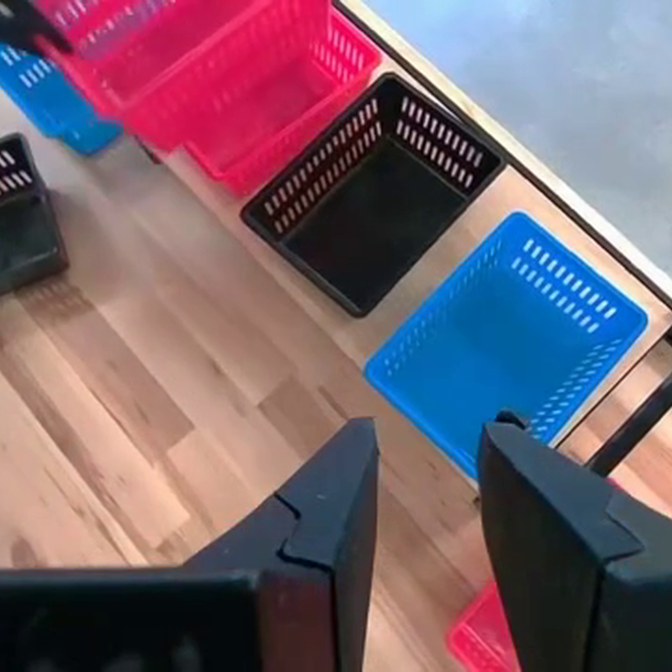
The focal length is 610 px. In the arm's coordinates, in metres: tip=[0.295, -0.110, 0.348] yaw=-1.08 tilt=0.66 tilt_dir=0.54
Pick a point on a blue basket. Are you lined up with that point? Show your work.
Blue basket: pixel (514, 346)
Going straight down, the gripper lands at: (403, 505)
Offset right in the image: about 0.080 m
Offset up in the image: about 0.112 m
Image right, in the arm's axes = (cos(yaw), sin(yaw)) = (cos(-1.08), sin(-1.08)) = (0.471, -0.882)
Image up, in the arm's axes = (-sin(yaw), cos(yaw)) = (0.882, 0.471)
Move = offset right * image right + offset up * image up = 0.080 * (0.471, -0.882) + 0.112 * (0.882, 0.471) = (0.136, -0.018) m
New position = tip + move = (0.295, -0.110) + (0.136, -0.018) = (0.431, -0.128) m
Length of the move = sqrt(0.136^2 + (-0.018)^2) = 0.137 m
Lined up (within 0.02 m)? 0.137 >= 0.02, so no
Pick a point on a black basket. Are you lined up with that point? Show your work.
Black basket: pixel (372, 196)
Going straight down, the gripper lands at: (403, 505)
Offset right in the image: about -0.023 m
Offset up in the image: about 0.230 m
Image right, in the arm's axes = (cos(yaw), sin(yaw)) = (cos(-1.08), sin(-1.08)) = (0.471, -0.882)
Image up, in the arm's axes = (-sin(yaw), cos(yaw)) = (0.882, 0.471)
Move = offset right * image right + offset up * image up = -0.023 * (0.471, -0.882) + 0.230 * (0.882, 0.471) = (0.192, 0.129) m
New position = tip + move = (0.295, -0.110) + (0.192, 0.129) = (0.487, 0.019) m
Length of the move = sqrt(0.192^2 + 0.129^2) = 0.231 m
Lined up (within 0.02 m)? 0.231 >= 0.02, so no
